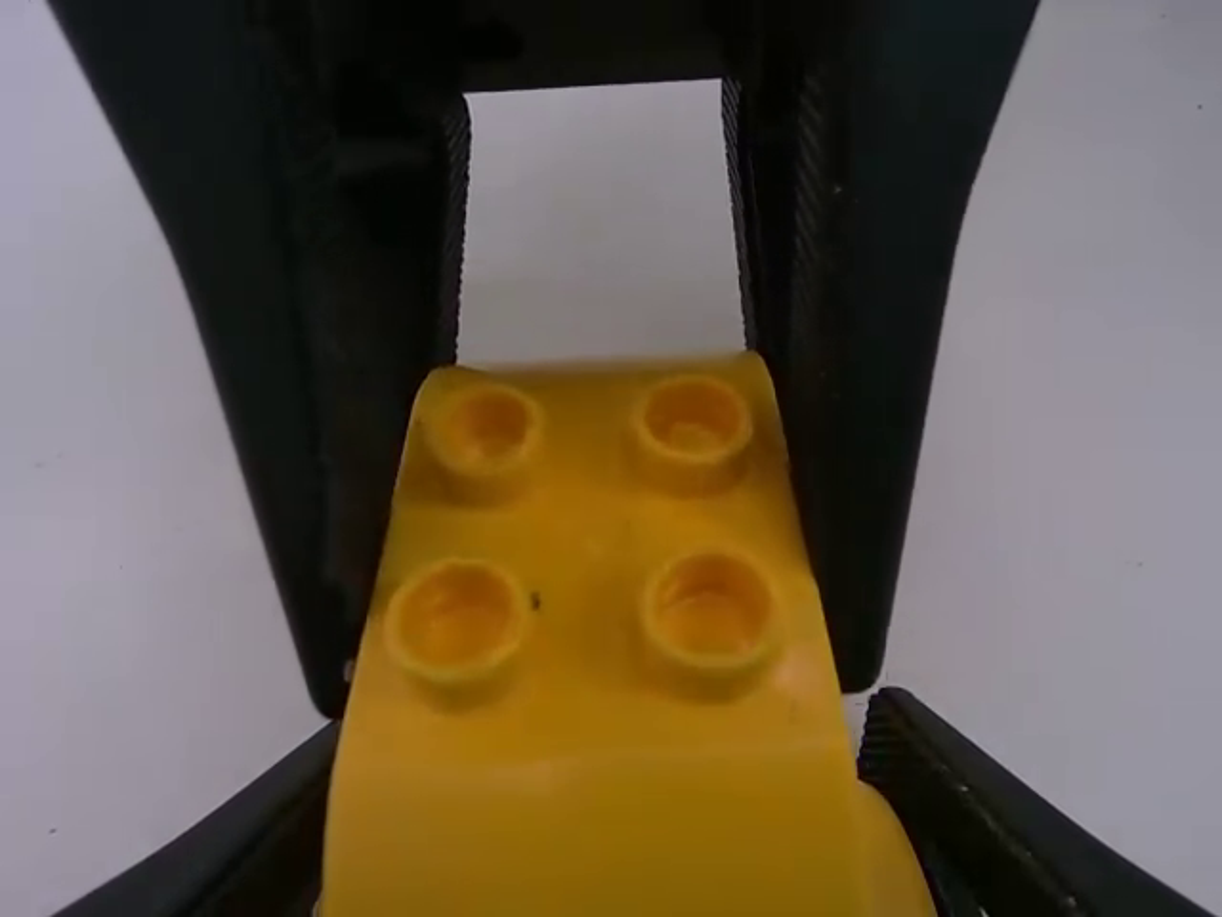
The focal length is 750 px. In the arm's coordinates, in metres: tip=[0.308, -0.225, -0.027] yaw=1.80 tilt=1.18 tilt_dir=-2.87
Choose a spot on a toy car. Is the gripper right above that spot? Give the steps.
Toy car: at (594, 822)
Going straight down, the gripper lands at: (631, 736)
Error right in the picture: about 0.002 m
Error up in the picture: about -0.022 m
Picture right, in the arm's axes = (cos(yaw), sin(yaw)) = (cos(1.80), sin(1.80)) = (-0.227, 0.974)
Picture up, in the arm's axes = (-sin(yaw), cos(yaw)) = (-0.974, -0.227)
Move = error right * picture right + error up * picture up = 0.002 * (-0.227, 0.974) + (-0.022) * (-0.974, -0.227) = (0.021, 0.007) m
Goal = tip + move = (0.308, -0.225) + (0.021, 0.007) = (0.329, -0.218) m
Distance to move = sqrt(0.021^2 + 0.007^2) = 0.022 m
Lined up (within 0.02 m)? 0.022 >= 0.02, so no
